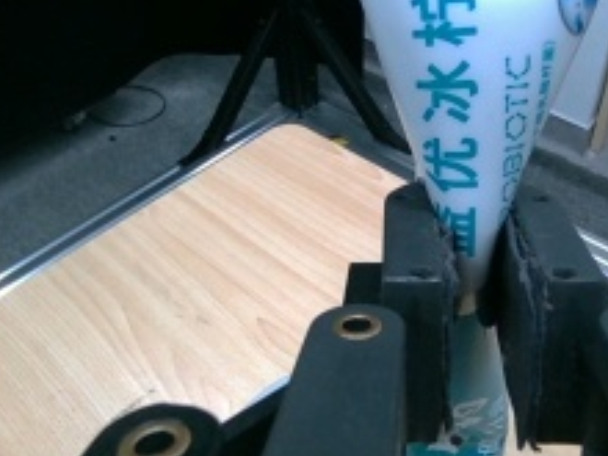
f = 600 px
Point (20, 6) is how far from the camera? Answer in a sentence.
Measured from the camera, point (20, 6) is 137.3 centimeters away.
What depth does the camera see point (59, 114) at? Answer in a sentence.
Along the camera's viewing axis, point (59, 114) is 158.2 centimeters out.
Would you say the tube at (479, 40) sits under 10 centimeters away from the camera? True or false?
True
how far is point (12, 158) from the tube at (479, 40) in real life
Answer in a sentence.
Taking depth into account, the tube at (479, 40) and point (12, 158) are 172.7 centimeters apart.
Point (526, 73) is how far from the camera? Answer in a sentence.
Point (526, 73) lies at roughly 7.0 centimeters from the camera.
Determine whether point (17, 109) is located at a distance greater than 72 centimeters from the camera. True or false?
True
